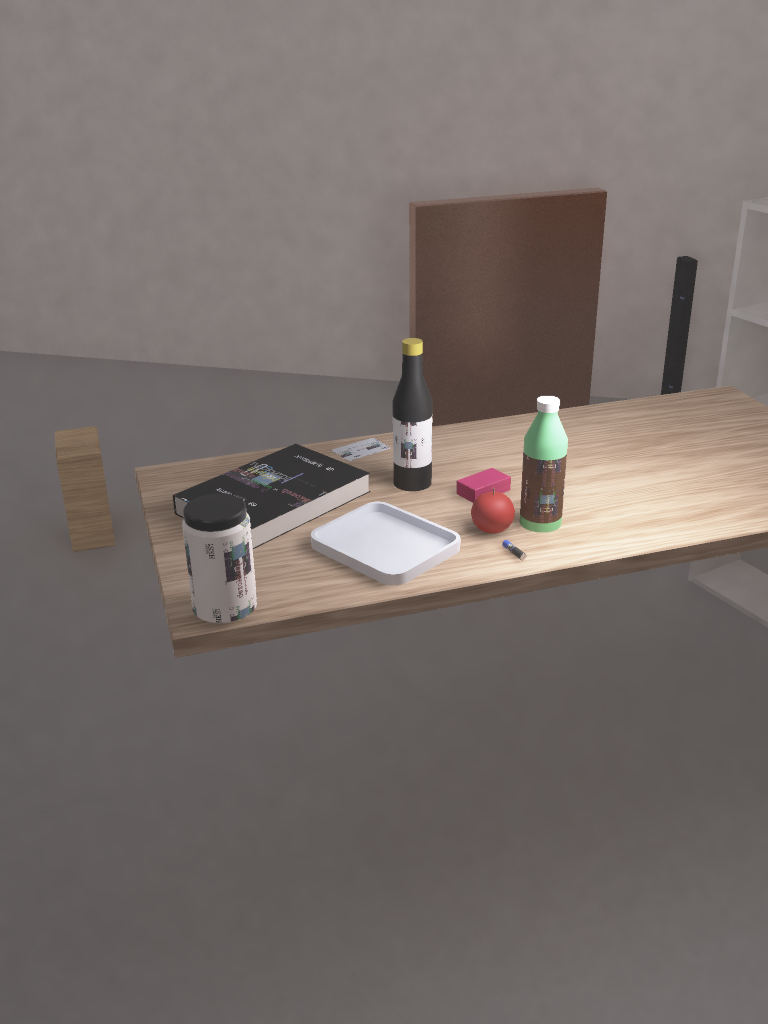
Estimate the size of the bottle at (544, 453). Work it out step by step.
Real size ≈ 19.6 cm
Endpoints: (539, 532), (549, 396)
Apparent size = √((549 − 539)² + (532 − 396)²) = 136 px
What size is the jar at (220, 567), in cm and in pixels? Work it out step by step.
Real size ≈ 15.8 cm
Endpoints: (212, 494), (227, 623)
Apparent size = √((227 − 212)² + (623 − 494)²) = 130 px
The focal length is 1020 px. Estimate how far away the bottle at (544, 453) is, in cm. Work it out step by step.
Distance from the camera = focal length × real size ÷ apparent size = 1020 × 19.6 ÷ 136 = 147.0 cm
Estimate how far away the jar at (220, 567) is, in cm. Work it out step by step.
Distance from the camera = focal length × real size ÷ apparent size = 1020 × 15.8 ÷ 130 = 124.0 cm
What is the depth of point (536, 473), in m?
1.415
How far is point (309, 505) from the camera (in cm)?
148.6
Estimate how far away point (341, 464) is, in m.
1.591
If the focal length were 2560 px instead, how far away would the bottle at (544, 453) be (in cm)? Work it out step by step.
Distance from the camera = focal length × real size ÷ apparent size = 2560 × 19.6 ÷ 136 = 368.9 cm
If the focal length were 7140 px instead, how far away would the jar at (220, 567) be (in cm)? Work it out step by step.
Distance from the camera = focal length × real size ÷ apparent size = 7140 × 15.8 ÷ 130 = 867.8 cm
